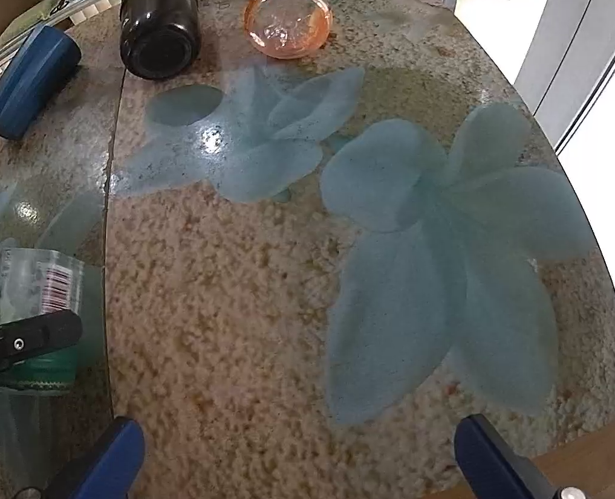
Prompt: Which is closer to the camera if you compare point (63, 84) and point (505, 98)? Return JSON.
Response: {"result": "point (505, 98)"}

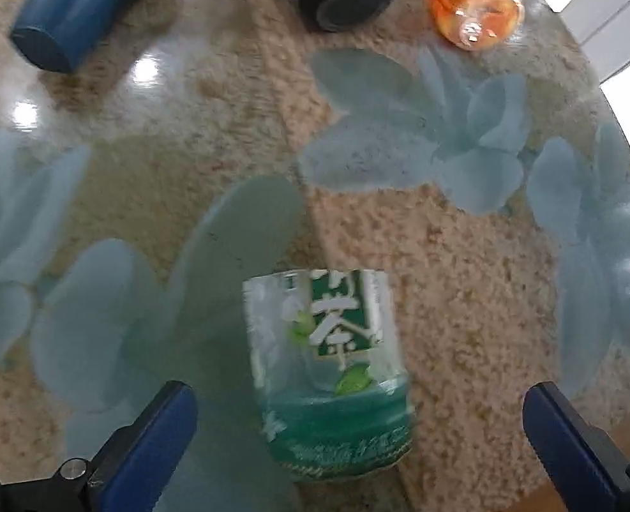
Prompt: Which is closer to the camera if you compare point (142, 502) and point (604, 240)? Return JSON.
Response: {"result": "point (142, 502)"}

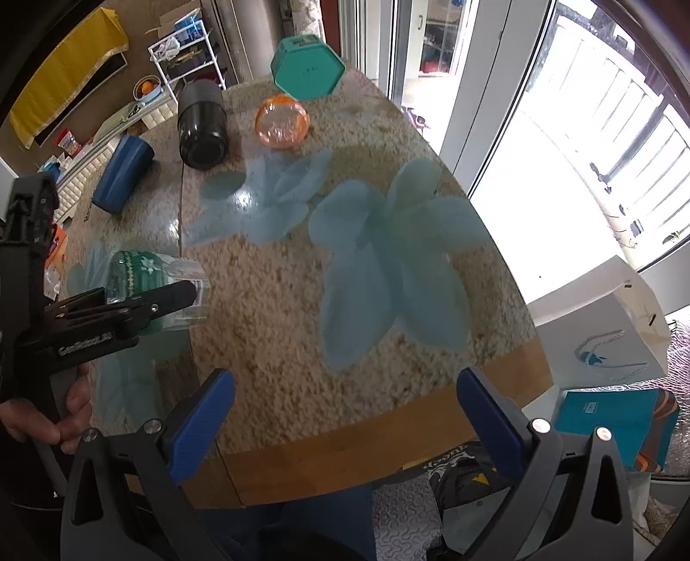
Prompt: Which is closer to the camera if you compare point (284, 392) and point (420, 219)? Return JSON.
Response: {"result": "point (284, 392)"}

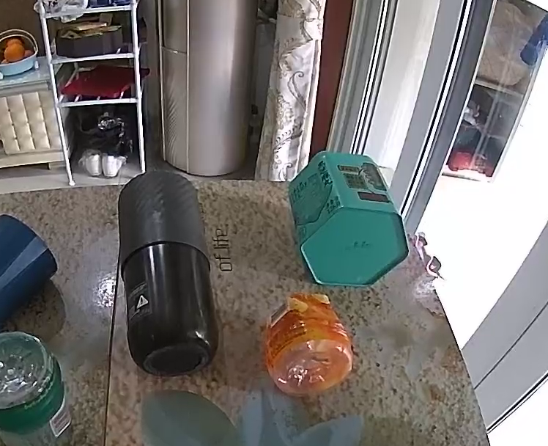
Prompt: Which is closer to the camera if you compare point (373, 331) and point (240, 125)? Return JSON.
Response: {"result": "point (373, 331)"}

